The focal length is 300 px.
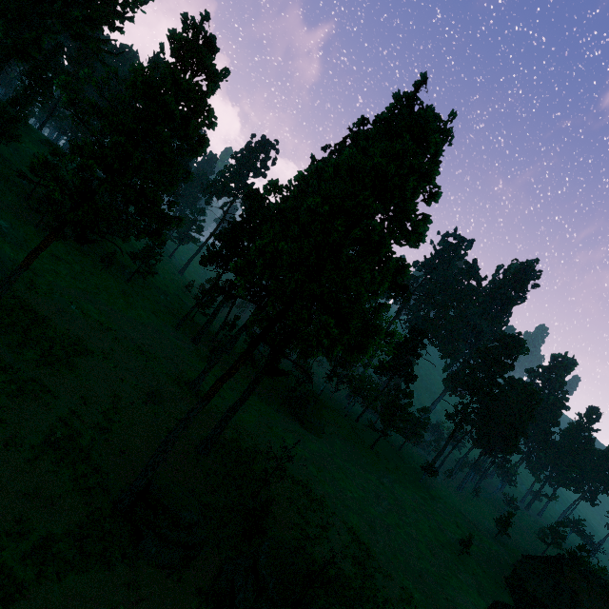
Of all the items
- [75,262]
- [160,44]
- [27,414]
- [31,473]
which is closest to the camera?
[31,473]

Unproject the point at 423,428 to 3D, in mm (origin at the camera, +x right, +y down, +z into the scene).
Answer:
(25345, 26355, 64625)

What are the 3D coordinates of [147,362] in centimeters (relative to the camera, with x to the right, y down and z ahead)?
(-1706, 627, 3319)

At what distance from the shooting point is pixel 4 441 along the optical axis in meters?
16.2

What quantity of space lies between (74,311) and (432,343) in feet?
236

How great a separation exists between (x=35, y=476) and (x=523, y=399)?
85.8m

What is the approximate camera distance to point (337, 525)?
30.8m

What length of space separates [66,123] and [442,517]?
400ft

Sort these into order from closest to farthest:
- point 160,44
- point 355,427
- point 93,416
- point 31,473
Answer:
point 31,473, point 160,44, point 93,416, point 355,427

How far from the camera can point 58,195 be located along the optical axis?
51.0 feet

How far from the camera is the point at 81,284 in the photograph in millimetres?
36062

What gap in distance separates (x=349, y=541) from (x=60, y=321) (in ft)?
114

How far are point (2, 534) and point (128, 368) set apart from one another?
17.8 meters

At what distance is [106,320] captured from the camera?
34219 mm

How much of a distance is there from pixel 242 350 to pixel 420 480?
5817 centimetres

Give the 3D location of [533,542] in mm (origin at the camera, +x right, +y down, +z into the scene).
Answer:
(52797, 54993, 70250)

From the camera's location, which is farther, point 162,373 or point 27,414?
point 162,373

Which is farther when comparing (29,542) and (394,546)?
(394,546)

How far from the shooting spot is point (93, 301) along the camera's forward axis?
35406 millimetres

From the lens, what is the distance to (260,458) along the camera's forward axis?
32.7 metres

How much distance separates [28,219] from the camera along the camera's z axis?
36656 millimetres

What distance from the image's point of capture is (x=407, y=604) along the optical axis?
27.0 m

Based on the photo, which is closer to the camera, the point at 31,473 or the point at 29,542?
the point at 29,542
